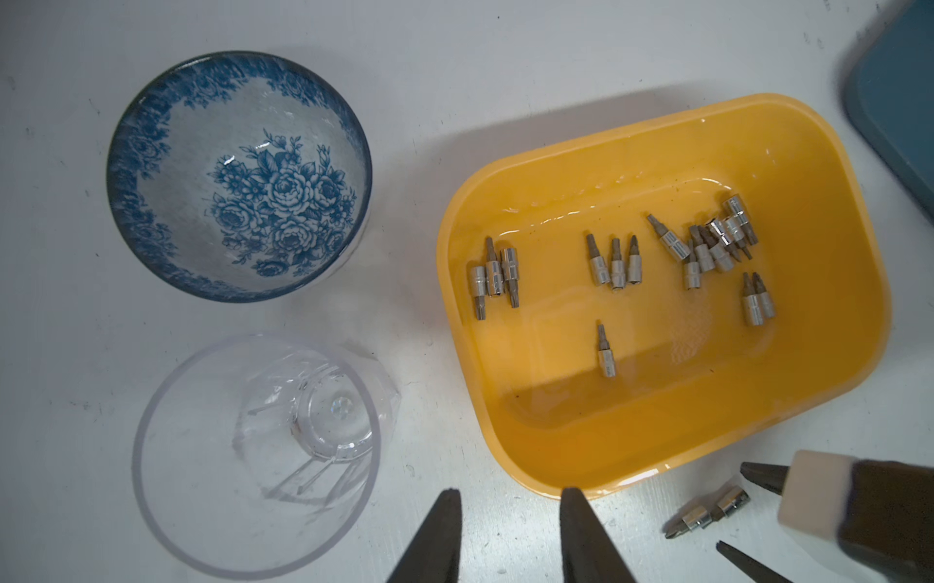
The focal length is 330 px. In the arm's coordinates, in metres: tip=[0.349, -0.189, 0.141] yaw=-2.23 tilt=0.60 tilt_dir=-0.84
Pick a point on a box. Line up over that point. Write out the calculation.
Box: pixel (556, 457)
Where the gripper would land: (459, 407)
Error right in the image ~ 0.055 m
Error up in the image ~ -0.022 m
Image right, in the arm's axes = (cos(yaw), sin(yaw)) = (cos(-2.23), sin(-2.23)) = (-0.612, -0.790)
Image up, in the arm's axes = (-sin(yaw), cos(yaw)) = (0.790, -0.612)
Move = error right * image right + error up * image up = 0.055 * (-0.612, -0.790) + (-0.022) * (0.790, -0.612) = (-0.051, -0.030) m
New position = tip + move = (0.349, -0.189) + (-0.051, -0.030) = (0.298, -0.219) m
Distance to move = sqrt((-0.051)**2 + (-0.030)**2) = 0.059 m
Lined up before the move (within 0.02 m)? 0.059 >= 0.02, so no
